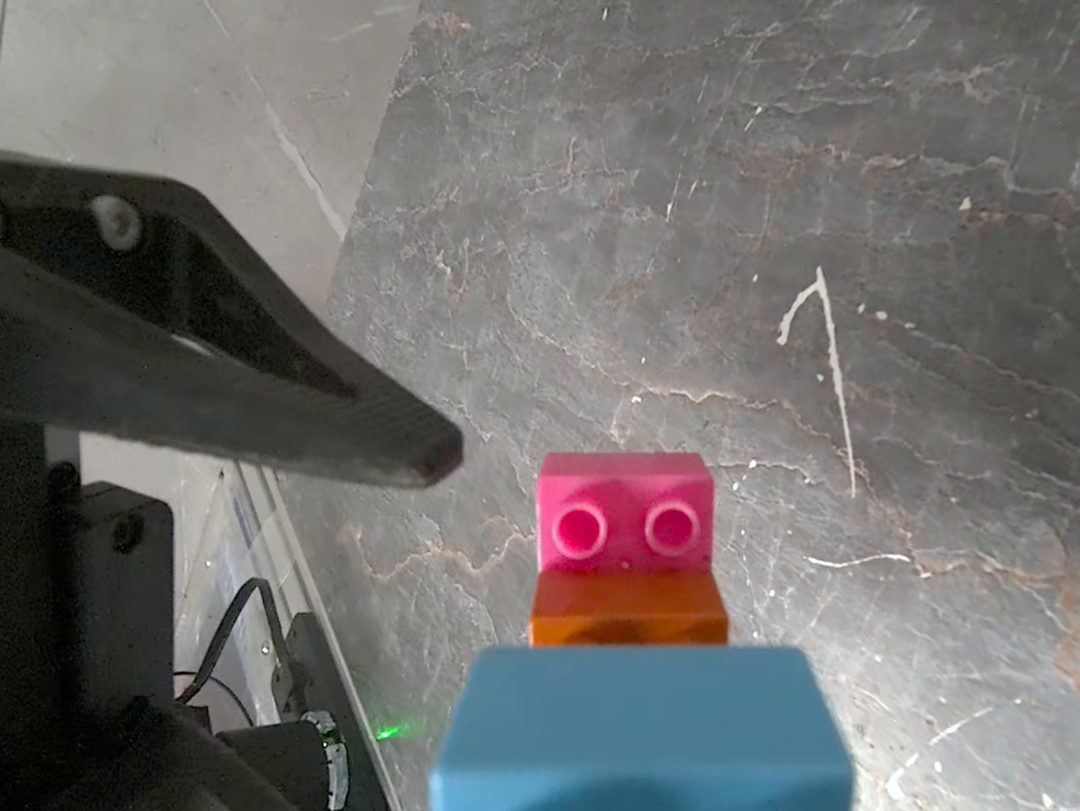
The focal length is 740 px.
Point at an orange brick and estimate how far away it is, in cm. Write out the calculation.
Pixel: (656, 606)
Edge pixels: (531, 609), (724, 609)
Size in the image = 724 - 531 = 193 px
True size ~ 2.9 cm
Distance from the camera = focal length * true size / size in the image = 740 * 2.9 / 193 = 11.1 cm
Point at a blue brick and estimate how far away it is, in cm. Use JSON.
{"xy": [641, 775], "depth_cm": 5.8}
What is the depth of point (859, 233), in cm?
22.7
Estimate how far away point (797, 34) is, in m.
0.246
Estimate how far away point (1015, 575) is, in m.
0.191
